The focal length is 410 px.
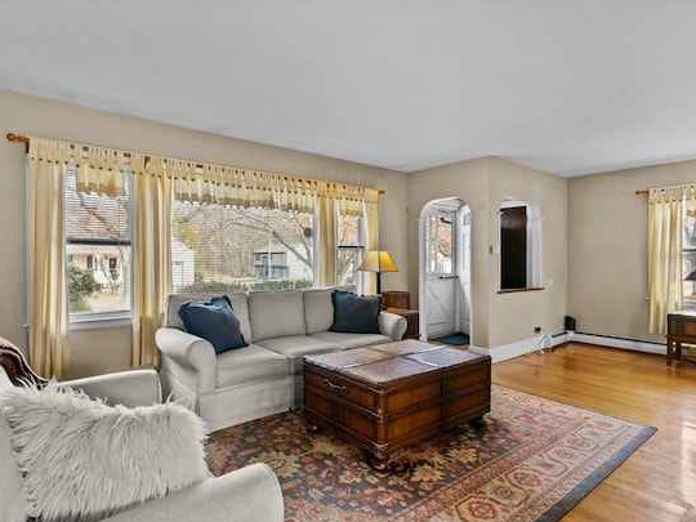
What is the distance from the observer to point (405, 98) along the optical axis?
10.5 ft

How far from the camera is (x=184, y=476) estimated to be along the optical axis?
1.06 meters

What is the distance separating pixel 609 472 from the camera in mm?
2537

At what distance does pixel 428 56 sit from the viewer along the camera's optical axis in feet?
8.36

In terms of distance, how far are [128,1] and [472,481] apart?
3.11 m

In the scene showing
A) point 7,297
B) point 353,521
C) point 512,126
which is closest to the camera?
point 353,521

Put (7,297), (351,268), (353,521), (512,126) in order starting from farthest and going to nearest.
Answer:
1. (351,268)
2. (512,126)
3. (7,297)
4. (353,521)

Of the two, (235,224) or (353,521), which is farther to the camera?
(235,224)

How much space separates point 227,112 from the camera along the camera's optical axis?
3.43 m

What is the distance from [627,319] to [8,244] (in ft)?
23.3

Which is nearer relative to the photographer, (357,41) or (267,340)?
(357,41)

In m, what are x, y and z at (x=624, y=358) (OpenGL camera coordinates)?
(3.43, -1.22, -5.31)

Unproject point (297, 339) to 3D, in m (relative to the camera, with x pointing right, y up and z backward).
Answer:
(-0.48, -0.73, -3.77)

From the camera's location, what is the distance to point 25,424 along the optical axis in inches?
39.4

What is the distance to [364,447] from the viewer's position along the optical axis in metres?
2.50

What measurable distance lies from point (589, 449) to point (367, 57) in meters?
2.94

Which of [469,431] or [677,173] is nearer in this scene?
[469,431]

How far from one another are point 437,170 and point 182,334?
3.91 m

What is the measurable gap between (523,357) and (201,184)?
4.39 meters

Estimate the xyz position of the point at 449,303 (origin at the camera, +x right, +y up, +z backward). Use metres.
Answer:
(1.65, -0.70, -6.85)

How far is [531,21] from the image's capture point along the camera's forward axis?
2190 mm

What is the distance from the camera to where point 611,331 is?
602cm

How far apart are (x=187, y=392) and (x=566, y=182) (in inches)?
238
